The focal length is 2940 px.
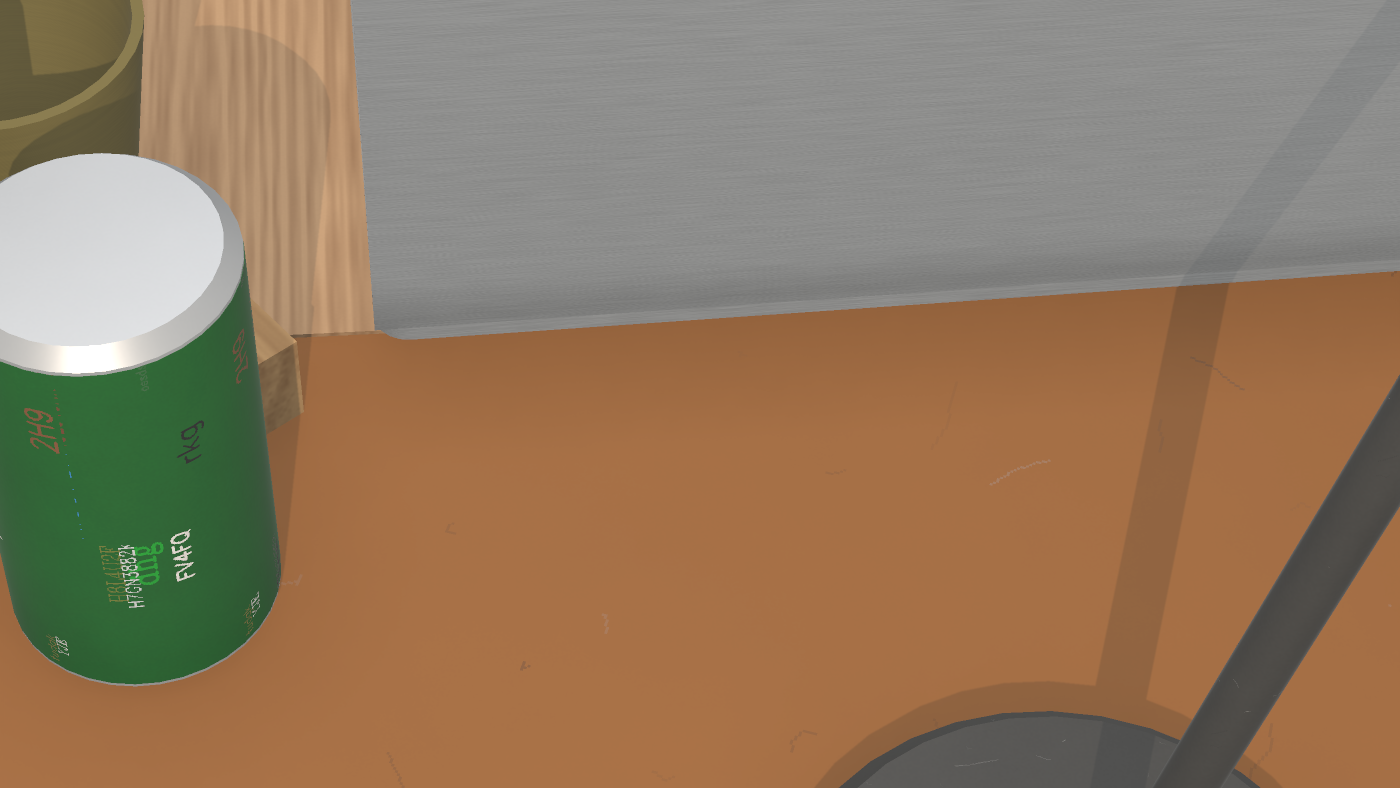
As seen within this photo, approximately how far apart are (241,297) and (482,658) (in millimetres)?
124

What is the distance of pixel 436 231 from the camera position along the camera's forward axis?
712mm

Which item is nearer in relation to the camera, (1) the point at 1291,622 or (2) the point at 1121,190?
(1) the point at 1291,622

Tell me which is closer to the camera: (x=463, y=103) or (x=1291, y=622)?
(x=1291, y=622)

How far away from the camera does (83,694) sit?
0.708 m

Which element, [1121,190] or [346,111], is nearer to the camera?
[1121,190]

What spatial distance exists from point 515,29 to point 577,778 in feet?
0.623

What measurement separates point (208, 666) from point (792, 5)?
224 mm

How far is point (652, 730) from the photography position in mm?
707

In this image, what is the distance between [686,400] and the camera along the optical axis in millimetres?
776

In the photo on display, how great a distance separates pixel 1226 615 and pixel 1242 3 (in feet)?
0.574

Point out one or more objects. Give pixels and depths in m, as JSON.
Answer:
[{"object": "can", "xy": [130, 422], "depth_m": 0.634}]

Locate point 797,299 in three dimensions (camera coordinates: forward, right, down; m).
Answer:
(0.788, 0.026, -0.025)

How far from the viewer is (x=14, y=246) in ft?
2.089

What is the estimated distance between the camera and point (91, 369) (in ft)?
2.032

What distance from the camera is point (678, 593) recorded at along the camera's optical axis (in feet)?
2.409

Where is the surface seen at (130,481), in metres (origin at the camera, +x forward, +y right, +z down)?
(0.648, -0.126, 0.019)

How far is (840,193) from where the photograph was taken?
0.716 metres
